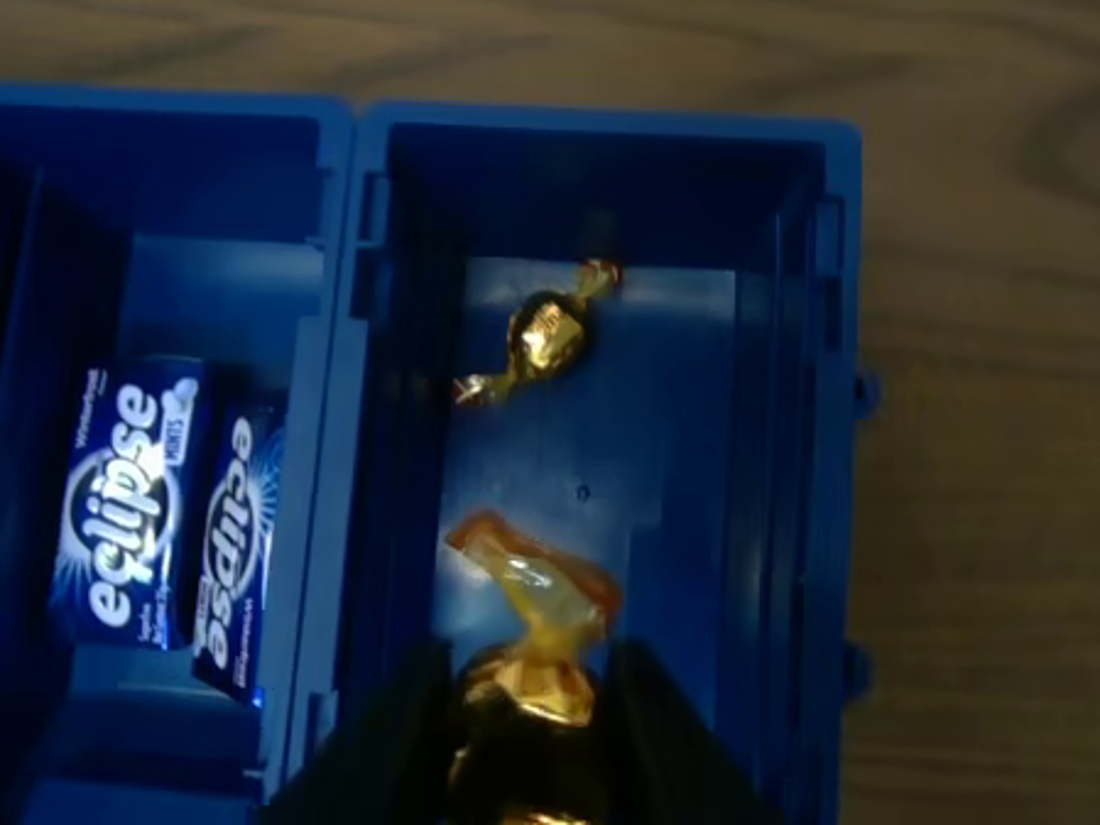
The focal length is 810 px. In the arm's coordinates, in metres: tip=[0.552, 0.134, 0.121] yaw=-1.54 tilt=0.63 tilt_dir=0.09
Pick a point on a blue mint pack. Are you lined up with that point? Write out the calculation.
Blue mint pack: at (138, 449)
Where the gripper would land if lowered vertically: (542, 638)
Error right in the picture ≈ -0.112 m
Error up in the picture ≈ 0.027 m
Picture right, in the arm's axes = (cos(yaw), sin(yaw)) = (cos(-1.54), sin(-1.54)) = (0.031, -1.000)
Picture up, in the arm's axes = (-sin(yaw), cos(yaw)) = (1.000, 0.031)
Move = error right * picture right + error up * picture up = -0.112 * (0.031, -1.000) + 0.027 * (1.000, 0.031) = (0.024, 0.113) m
Goal = tip + move = (0.552, 0.134) + (0.024, 0.113) = (0.576, 0.247) m
Length of the move = sqrt(0.024^2 + 0.113^2) = 0.116 m
Lined up (within 0.02 m)? 0.116 >= 0.02, so no
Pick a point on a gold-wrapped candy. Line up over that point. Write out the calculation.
Gold-wrapped candy: at (552, 321)
Where the gripper would land if lowered vertically: (542, 638)
Error right in the picture ≈ -0.005 m
Error up in the picture ≈ 0.067 m
Picture right, in the arm's axes = (cos(yaw), sin(yaw)) = (cos(-1.54), sin(-1.54)) = (0.031, -1.000)
Picture up, in the arm's axes = (-sin(yaw), cos(yaw)) = (1.000, 0.031)
Move = error right * picture right + error up * picture up = -0.005 * (0.031, -1.000) + 0.067 * (1.000, 0.031) = (0.067, 0.007) m
Goal = tip + move = (0.552, 0.134) + (0.067, 0.007) = (0.619, 0.141) m
Length of the move = sqrt(0.067^2 + 0.007^2) = 0.067 m
Lined up before moving (within 0.02 m)? 0.067 >= 0.02, so no
